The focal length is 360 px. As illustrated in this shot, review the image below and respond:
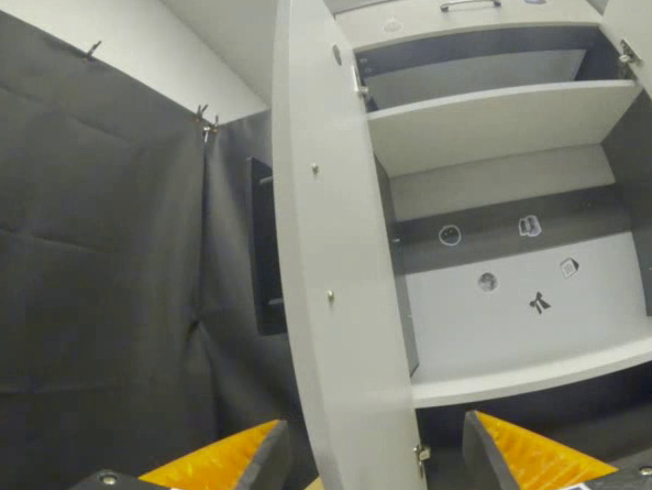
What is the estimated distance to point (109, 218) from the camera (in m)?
0.91

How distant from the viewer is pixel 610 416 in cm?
36.6

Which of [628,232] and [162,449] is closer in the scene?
[628,232]

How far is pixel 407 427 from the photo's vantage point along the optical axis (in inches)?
13.64

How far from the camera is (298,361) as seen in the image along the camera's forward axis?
7.35 inches

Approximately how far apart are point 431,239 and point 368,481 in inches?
21.05

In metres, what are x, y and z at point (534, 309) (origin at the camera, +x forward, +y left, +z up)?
(0.573, -0.394, -0.142)

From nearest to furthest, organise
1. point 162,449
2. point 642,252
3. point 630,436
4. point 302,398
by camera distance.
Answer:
1. point 302,398
2. point 630,436
3. point 642,252
4. point 162,449

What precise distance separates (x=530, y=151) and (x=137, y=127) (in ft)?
4.07

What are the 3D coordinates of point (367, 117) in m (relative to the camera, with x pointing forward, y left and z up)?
(0.516, -0.060, 0.228)

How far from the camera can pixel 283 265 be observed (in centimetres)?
20.1

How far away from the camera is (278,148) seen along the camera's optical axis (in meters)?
0.22

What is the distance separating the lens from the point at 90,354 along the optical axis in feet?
2.33

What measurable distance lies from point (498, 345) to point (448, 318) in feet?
0.39

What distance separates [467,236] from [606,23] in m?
0.59

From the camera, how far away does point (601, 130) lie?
518 mm

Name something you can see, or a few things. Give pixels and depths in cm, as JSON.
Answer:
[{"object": "open shoe cabinet", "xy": [509, 123], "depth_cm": 53.0}]

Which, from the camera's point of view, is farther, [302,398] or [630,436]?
[630,436]
